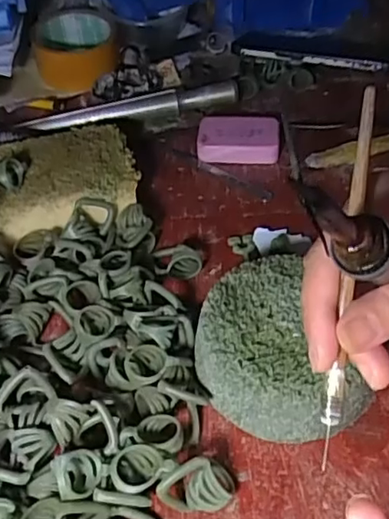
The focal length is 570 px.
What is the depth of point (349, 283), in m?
0.235
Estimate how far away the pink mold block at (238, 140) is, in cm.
50.4
